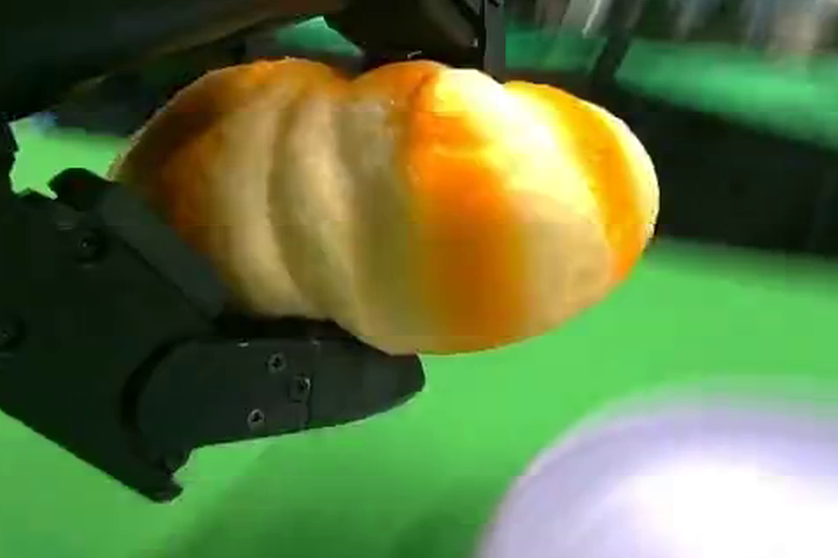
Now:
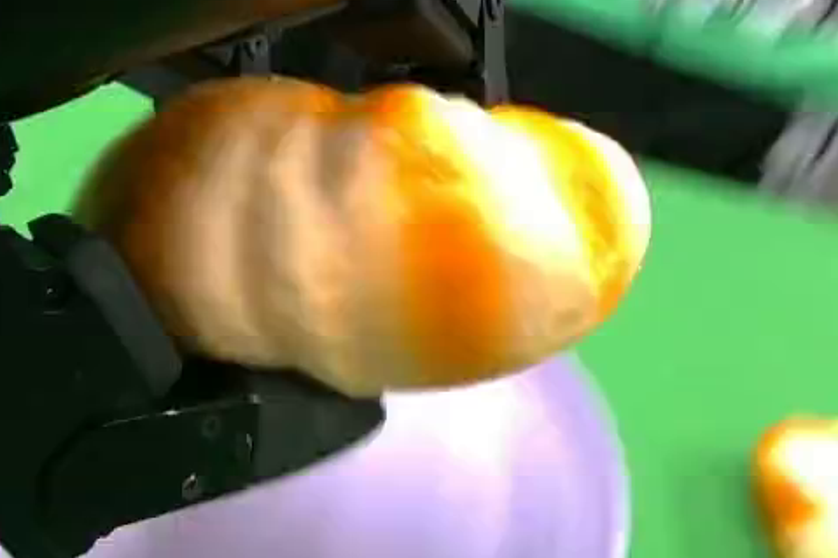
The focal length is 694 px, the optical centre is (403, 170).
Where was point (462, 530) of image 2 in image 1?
out of view
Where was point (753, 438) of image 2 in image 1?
out of view
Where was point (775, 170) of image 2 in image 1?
out of view
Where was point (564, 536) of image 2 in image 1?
out of view
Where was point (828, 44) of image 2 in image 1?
out of view
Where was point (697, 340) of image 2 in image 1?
out of view
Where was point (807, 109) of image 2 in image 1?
out of view
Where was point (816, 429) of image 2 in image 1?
out of view
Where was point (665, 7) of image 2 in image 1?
out of view
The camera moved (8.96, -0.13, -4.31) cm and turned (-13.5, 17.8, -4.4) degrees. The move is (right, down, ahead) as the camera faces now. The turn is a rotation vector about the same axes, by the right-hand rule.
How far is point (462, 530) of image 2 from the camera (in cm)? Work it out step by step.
In image 1: out of view, so can't triangulate
Depth ≈ 19.6 cm
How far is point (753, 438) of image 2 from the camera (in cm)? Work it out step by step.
In image 1: out of view, so can't triangulate
Depth ≈ 27.1 cm
